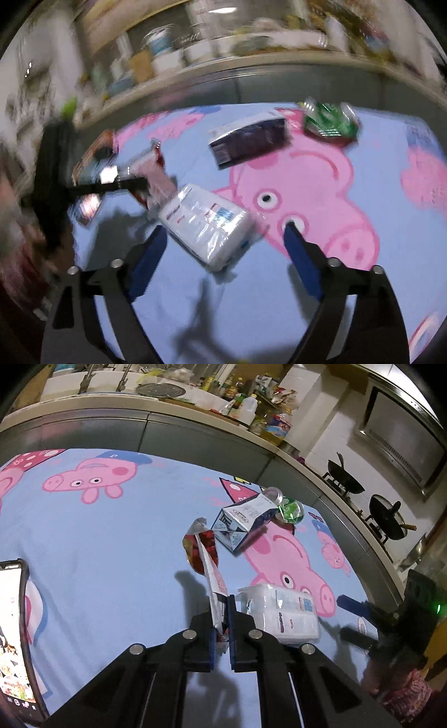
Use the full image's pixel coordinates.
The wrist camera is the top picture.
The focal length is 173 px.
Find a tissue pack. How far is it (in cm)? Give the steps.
Position in the image: (205, 221)
Edges: (184, 247), (227, 200)
Apparent size = √((227 − 184)² + (247 − 200)²) = 64 px
Actual size ≈ 6.5 cm
Depth = focal length × actual size / apparent size = 173 × 6.5 / 64 = 17.6 cm
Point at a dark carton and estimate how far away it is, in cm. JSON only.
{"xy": [249, 143], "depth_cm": 25.6}
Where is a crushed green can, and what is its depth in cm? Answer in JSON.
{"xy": [331, 121], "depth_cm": 24.5}
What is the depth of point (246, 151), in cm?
27.0
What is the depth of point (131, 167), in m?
0.230
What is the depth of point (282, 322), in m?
0.113
